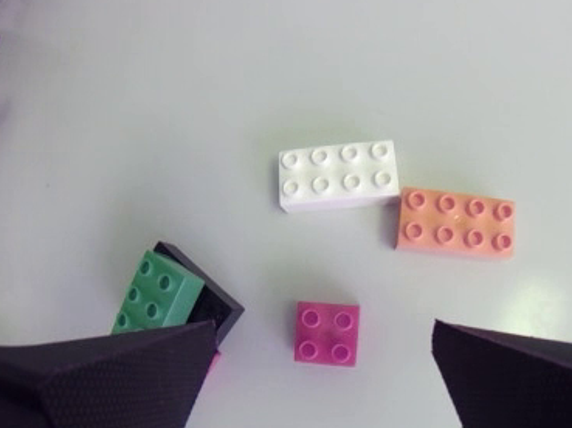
- If the box drawn around the orange brick located at (451, 224) is expanded until it covers the green brick located at (165, 287) too, which vertical edge of the box stays where it was, the right or left one?
a: left
b: right
- b
- Sweeping your eyes across this photo in one direction, from which side, left or right, should you start so that the orange brick located at (451, 224) is seen before the green brick located at (165, 287)?
a: right
b: left
- a
